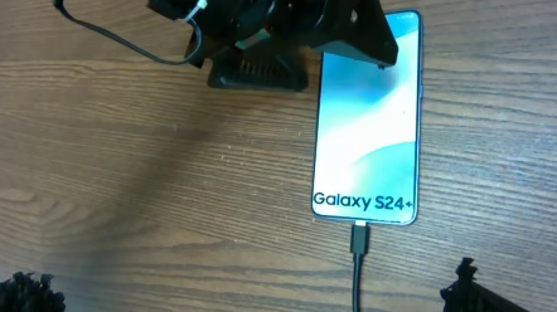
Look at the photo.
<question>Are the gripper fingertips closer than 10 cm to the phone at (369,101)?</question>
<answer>No</answer>
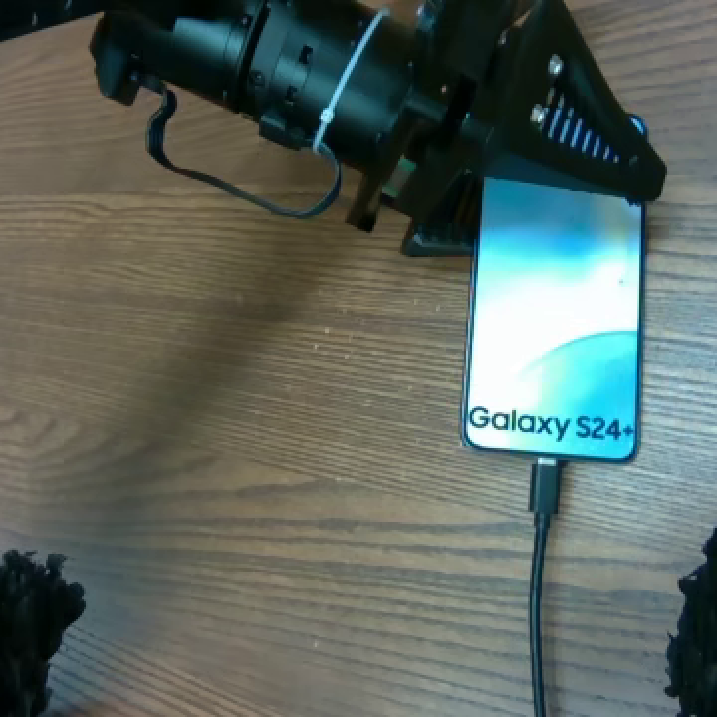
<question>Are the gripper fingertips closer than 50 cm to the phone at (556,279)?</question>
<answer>Yes</answer>
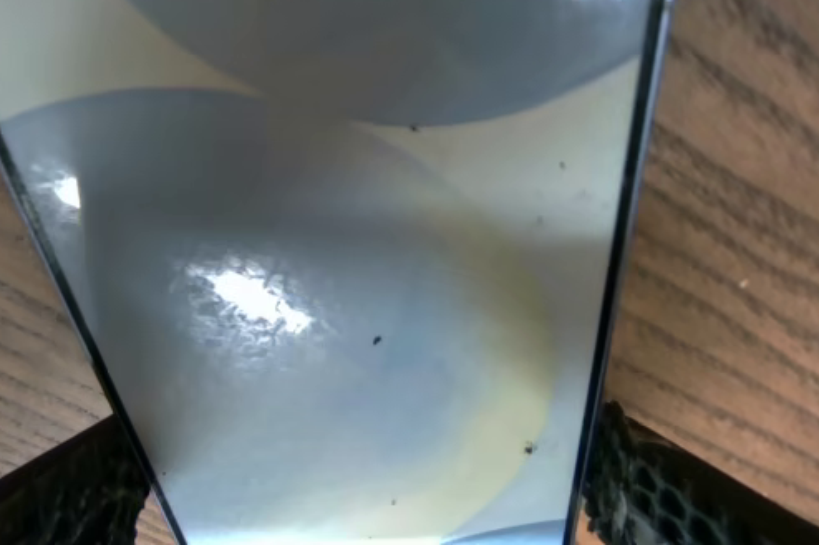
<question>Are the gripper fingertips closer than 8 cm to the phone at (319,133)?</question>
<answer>Yes</answer>
